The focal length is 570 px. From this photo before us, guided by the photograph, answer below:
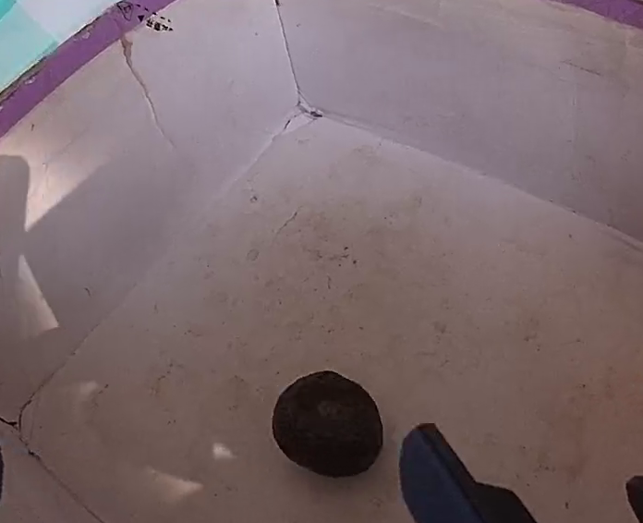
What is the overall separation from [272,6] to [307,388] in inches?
7.50

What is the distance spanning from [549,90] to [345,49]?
10.5 cm

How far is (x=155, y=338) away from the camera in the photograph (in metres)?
0.246

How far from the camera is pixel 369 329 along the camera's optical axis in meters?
0.239

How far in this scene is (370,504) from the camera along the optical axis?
0.194 m

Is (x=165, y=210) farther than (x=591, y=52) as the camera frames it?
Yes

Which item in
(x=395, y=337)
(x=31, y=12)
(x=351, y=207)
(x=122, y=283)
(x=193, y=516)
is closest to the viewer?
(x=193, y=516)

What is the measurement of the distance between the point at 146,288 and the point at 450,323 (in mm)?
142

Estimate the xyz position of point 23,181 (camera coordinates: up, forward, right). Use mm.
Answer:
(33, 200, -116)

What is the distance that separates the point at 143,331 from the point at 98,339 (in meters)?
0.023

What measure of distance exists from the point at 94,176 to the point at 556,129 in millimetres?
209

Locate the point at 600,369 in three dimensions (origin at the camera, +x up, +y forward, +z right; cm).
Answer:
(-4.2, 21.5, 11.9)

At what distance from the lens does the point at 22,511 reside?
13.5cm

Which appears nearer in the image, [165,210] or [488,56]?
[488,56]

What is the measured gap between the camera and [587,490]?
0.610 feet

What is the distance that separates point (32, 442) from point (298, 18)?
243 mm

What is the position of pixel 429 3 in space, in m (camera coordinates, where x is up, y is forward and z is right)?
(0.114, 0.234, 0.052)

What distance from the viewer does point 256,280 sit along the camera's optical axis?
0.853 feet

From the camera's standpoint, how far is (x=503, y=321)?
0.770ft

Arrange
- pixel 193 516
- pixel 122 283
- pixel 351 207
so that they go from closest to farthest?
pixel 193 516
pixel 122 283
pixel 351 207

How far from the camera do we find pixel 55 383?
0.235 meters

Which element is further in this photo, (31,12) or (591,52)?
(31,12)

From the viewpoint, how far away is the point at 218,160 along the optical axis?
290mm
